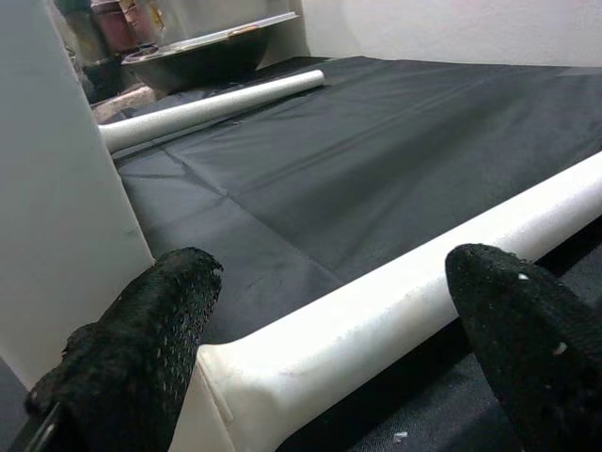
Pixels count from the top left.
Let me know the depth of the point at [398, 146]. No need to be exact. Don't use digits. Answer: Thirty-nine centimetres.
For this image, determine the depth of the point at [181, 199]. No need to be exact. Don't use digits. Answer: Forty centimetres.
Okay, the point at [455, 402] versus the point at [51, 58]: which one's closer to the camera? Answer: The point at [51, 58].
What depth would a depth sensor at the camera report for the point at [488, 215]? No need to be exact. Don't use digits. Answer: Nineteen centimetres.
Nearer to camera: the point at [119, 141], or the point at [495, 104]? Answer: The point at [495, 104].
